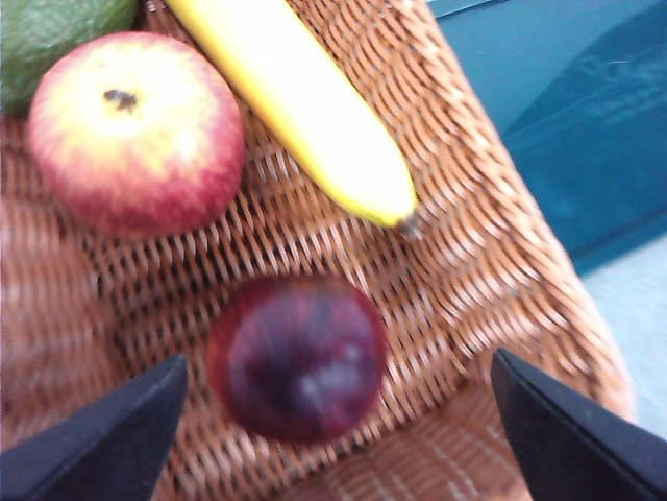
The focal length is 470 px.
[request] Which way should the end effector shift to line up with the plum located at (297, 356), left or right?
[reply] Left.
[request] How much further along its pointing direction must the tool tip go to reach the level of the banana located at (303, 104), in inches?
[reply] 4 in.
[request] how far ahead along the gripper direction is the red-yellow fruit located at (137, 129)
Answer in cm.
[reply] 5 cm.
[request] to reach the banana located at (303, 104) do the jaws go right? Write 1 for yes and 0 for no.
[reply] 0
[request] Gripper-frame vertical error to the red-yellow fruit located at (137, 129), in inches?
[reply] 2 in up.
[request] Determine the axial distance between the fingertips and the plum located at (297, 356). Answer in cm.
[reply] 2 cm.
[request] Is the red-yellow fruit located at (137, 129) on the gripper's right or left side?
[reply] Left.
